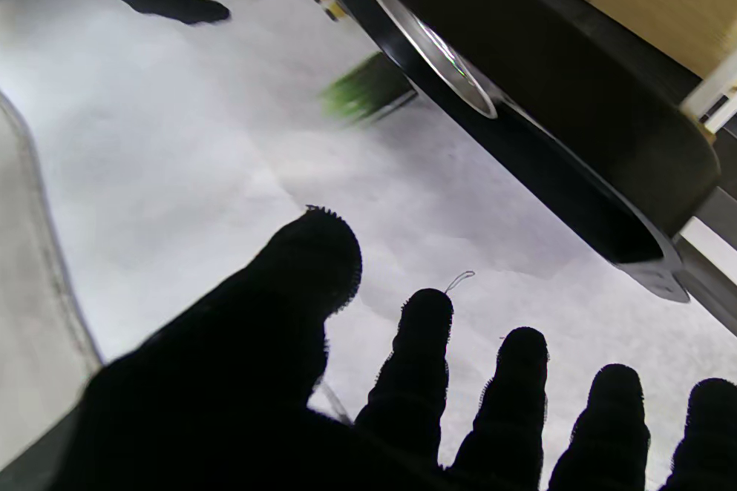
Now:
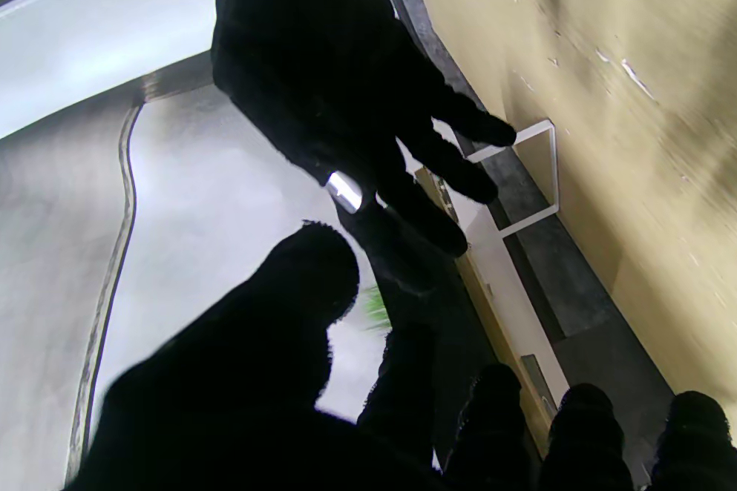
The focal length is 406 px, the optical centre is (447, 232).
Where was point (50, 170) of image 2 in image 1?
out of view
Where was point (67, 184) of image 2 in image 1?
out of view
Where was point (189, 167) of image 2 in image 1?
[63, 58]
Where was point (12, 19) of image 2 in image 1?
out of view
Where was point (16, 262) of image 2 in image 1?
out of view
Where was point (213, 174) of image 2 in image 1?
[95, 53]
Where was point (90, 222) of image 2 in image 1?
out of view
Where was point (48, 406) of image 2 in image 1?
[37, 334]
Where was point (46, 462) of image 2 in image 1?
[64, 380]
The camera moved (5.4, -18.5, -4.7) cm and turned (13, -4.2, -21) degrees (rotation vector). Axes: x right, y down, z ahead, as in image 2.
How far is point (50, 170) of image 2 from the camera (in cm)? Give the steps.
Same point in image 1: out of view, so can't triangulate
Estimated depth ≈ 81.1 cm
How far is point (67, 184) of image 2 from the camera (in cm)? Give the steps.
Same point in image 1: out of view, so can't triangulate
Estimated depth ≈ 78.3 cm
